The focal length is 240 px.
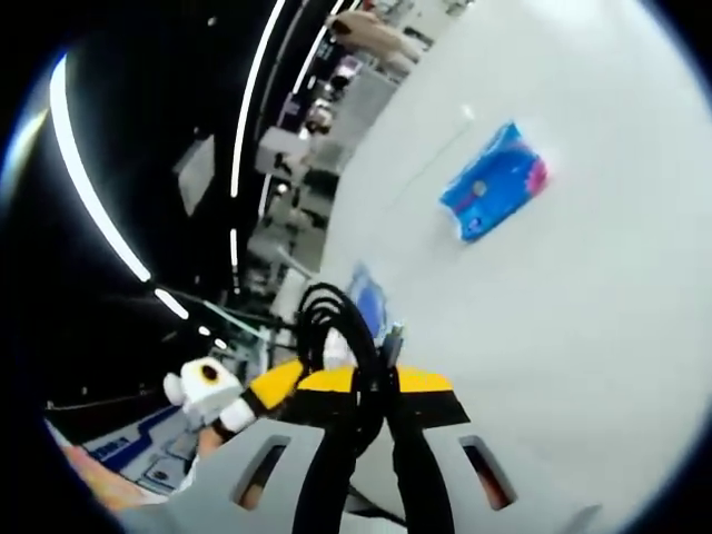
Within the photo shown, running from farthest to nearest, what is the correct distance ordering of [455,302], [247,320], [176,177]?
[176,177]
[247,320]
[455,302]

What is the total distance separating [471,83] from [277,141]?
4.150 m

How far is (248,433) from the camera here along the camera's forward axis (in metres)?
0.049

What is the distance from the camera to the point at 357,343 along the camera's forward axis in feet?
0.380

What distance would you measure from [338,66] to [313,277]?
2865 mm

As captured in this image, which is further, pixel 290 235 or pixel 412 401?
pixel 290 235

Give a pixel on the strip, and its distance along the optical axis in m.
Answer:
(441, 150), 0.363 m

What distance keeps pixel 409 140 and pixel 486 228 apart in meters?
0.365

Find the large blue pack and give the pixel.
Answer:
(488, 185)

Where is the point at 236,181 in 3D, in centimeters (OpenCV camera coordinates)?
(-270.2, -160.5, 405.2)

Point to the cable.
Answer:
(334, 324)

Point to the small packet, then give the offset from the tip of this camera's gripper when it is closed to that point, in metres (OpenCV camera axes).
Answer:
(366, 298), offset (-0.017, 0.015, 0.310)

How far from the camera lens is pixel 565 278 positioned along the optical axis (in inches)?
5.46

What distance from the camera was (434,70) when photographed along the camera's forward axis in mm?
481

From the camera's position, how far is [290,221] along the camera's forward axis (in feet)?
14.956

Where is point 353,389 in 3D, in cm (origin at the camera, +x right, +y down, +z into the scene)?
(-0.7, 5.1, 8.4)

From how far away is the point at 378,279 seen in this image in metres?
0.434

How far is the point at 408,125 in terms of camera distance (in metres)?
0.531

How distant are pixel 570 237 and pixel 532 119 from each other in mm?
157

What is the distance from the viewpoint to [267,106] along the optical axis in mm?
3497

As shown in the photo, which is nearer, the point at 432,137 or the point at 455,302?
the point at 455,302
